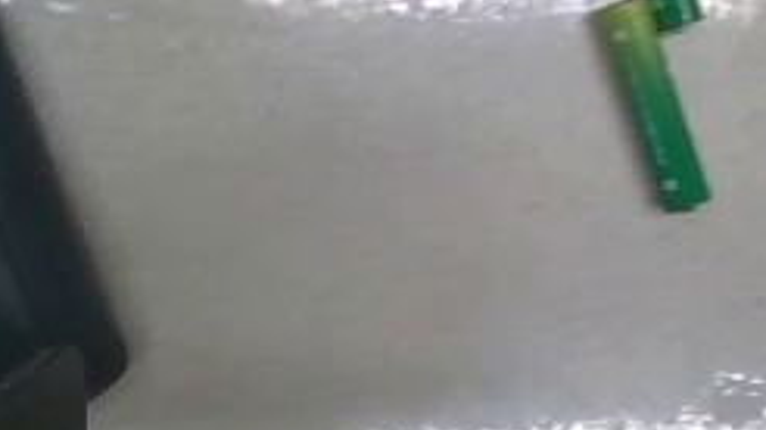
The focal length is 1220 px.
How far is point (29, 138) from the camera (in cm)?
20.8
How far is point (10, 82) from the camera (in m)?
0.21
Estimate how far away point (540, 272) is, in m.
0.24
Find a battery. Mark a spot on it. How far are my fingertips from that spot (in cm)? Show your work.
Where the fingertips would meet: pixel (435, 382), depth ≈ 14.8 cm
Battery: pixel (624, 23), depth ≈ 23.5 cm
Forward = object depth - fingertip depth = 23.5 - 14.8 = 8.7 cm
Right of the fingertips ≈ 3.2 cm
Down from the fingertips ≈ -5.5 cm
Distance = √(forward² + right² + down²) = √(8.7² + 3.2² + (-5.5)²) = 10.8 cm
